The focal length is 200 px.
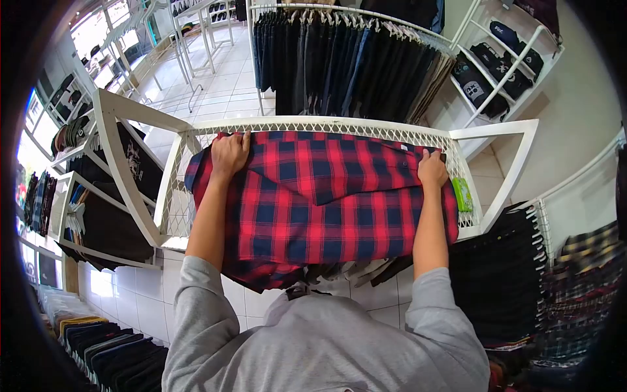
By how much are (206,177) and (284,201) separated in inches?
8.38

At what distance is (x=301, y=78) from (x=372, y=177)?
116.6cm

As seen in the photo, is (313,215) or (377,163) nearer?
(313,215)

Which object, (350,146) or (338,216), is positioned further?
(350,146)

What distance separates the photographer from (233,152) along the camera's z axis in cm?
42.4

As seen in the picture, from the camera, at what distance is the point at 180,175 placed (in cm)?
45.7

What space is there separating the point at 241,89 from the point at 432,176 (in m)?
2.470

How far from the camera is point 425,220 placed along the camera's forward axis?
0.437m

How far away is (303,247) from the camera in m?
0.422

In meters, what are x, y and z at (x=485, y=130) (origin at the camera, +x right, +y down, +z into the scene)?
(0.521, -0.209, 0.476)

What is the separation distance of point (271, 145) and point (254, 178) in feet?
0.310

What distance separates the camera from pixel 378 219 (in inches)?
18.43

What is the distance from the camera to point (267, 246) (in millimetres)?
431

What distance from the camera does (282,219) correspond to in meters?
0.432

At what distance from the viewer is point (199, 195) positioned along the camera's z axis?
41.3 centimetres

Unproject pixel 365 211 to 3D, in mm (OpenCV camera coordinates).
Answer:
(97, 40, 473)

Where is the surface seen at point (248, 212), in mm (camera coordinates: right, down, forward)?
(-170, 40, 427)

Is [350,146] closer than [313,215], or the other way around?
[313,215]

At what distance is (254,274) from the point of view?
41.4 cm

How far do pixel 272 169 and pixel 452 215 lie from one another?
498mm

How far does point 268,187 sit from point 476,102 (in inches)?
59.68
